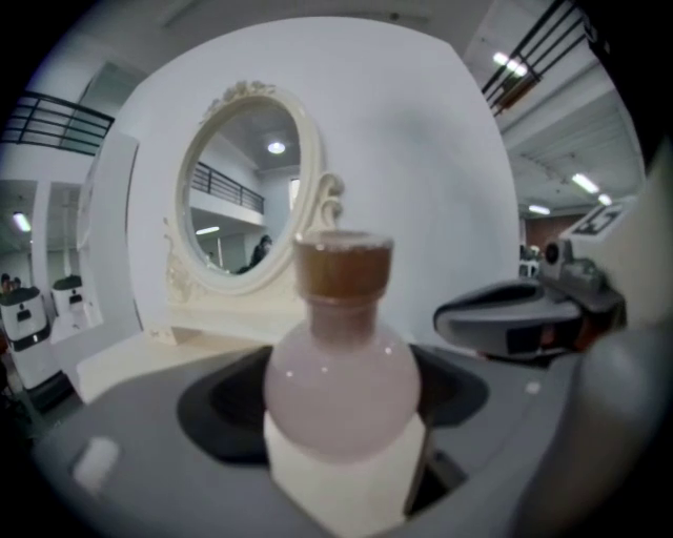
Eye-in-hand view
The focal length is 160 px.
Checking: how far is the point at <250, 291> from my camera right now?
Approximately 14.8 inches.
please estimate depth for the point at <481, 315>
Approximately 3.1 inches.
what is distance of the point at <405, 135> to the camera
Approximately 13.2 inches.
Depth reading at the point at <229, 319>?
Approximately 13.4 inches.
Depth comparison between the point at <278, 291> and the point at <440, 313>: which is farther?
The point at <278, 291>.
